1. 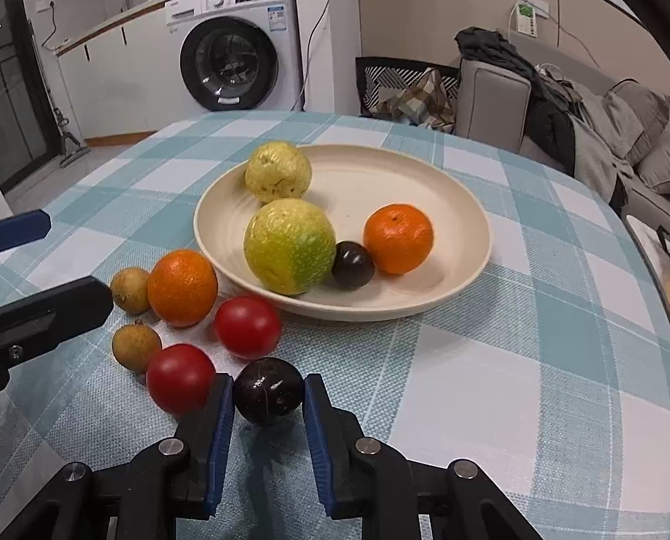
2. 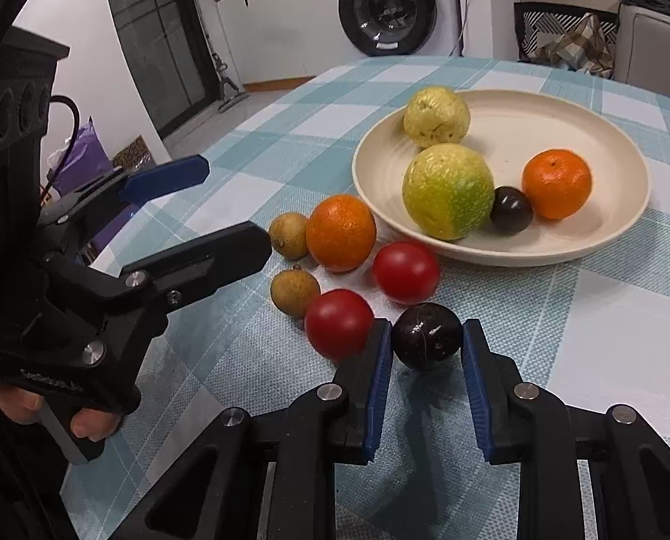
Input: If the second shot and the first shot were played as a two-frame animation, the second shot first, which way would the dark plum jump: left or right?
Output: Left
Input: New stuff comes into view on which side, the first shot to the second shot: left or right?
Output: Left
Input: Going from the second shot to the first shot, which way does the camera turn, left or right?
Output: Right
